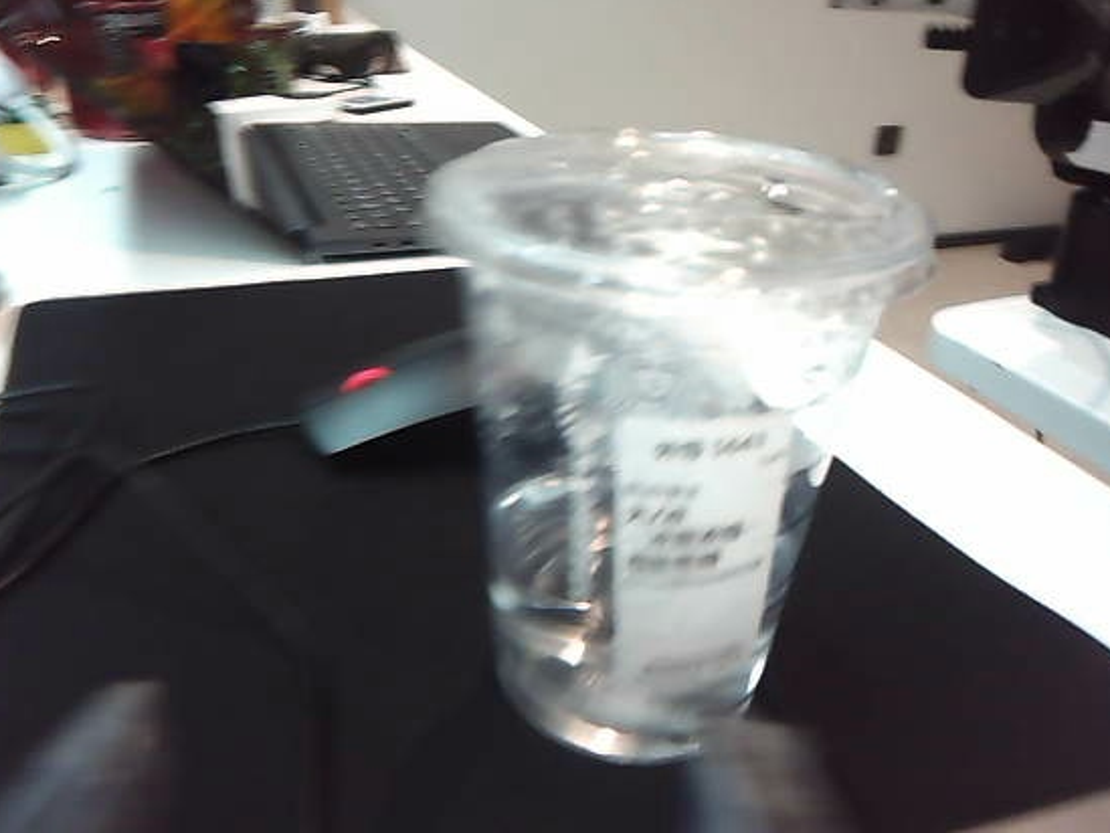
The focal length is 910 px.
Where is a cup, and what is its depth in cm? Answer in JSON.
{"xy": [680, 292], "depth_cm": 14.2}
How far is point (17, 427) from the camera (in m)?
0.323
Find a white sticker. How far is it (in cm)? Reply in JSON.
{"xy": [698, 484], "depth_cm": 16.5}
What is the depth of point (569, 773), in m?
0.196
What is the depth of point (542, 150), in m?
0.187
